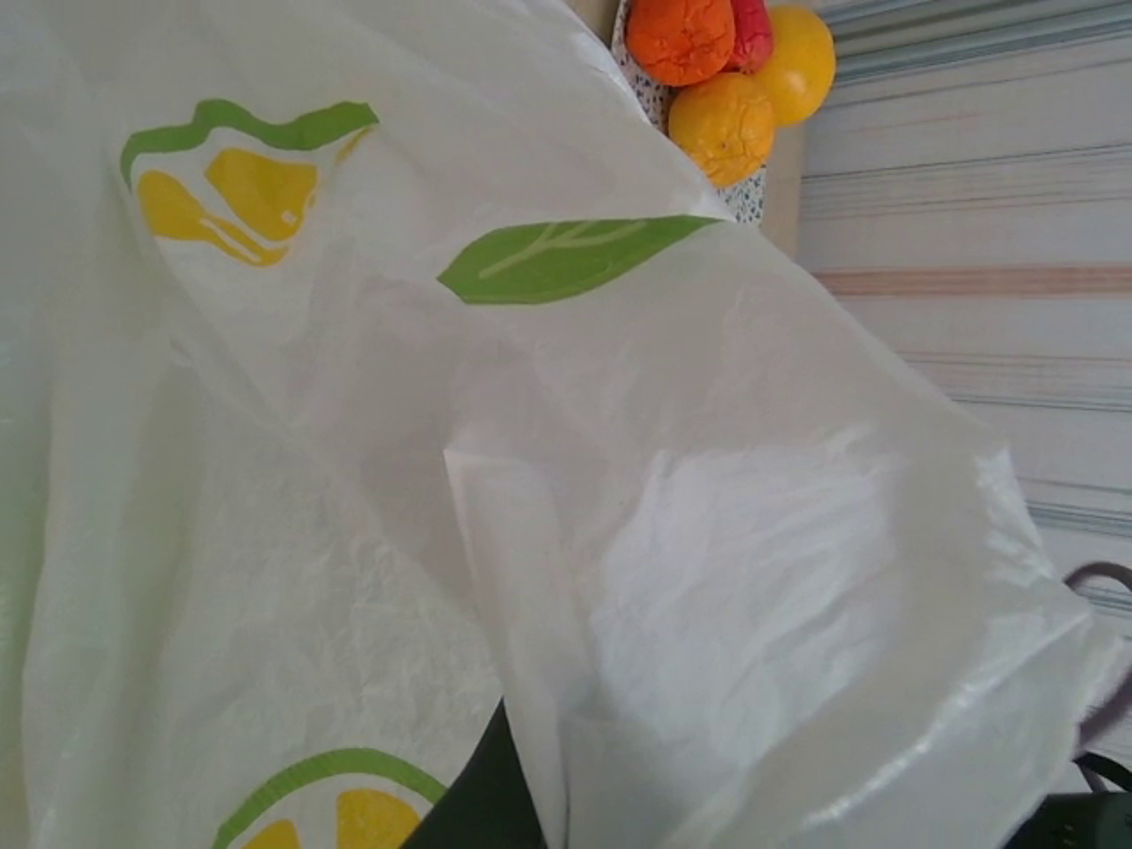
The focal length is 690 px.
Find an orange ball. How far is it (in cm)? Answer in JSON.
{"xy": [681, 39], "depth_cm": 38.2}
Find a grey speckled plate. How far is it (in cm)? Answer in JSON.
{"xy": [658, 96], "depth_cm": 42.8}
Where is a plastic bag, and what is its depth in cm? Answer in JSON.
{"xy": [266, 177], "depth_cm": 21.1}
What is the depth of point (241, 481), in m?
0.217
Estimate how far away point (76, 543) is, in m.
0.181
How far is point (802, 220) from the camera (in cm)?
77.1
